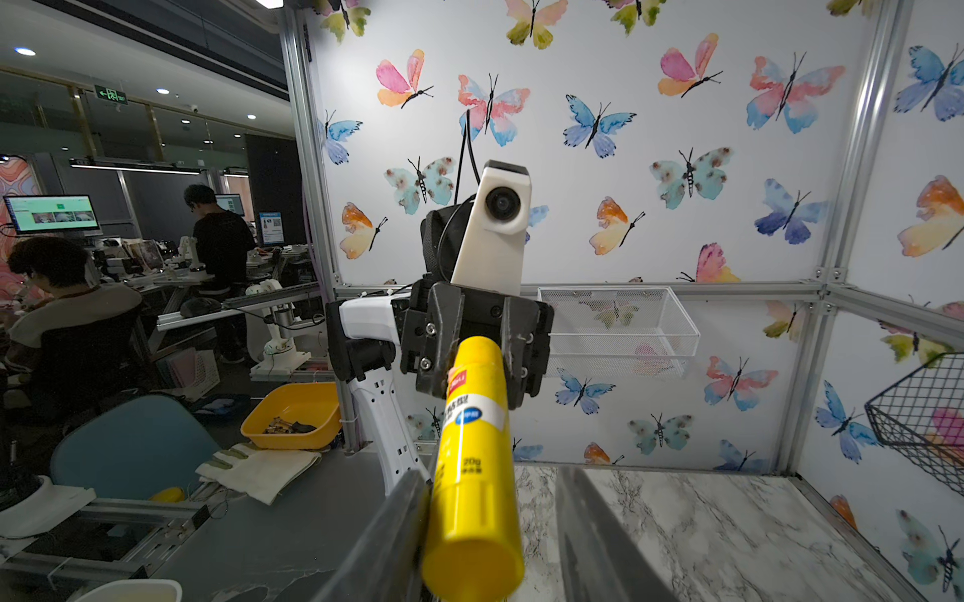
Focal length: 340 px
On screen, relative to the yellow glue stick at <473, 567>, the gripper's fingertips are higher.
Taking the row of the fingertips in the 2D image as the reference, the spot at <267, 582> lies below it.
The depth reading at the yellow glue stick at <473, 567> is 0.075 m.
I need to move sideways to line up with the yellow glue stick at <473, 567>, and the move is 0.003 m left.
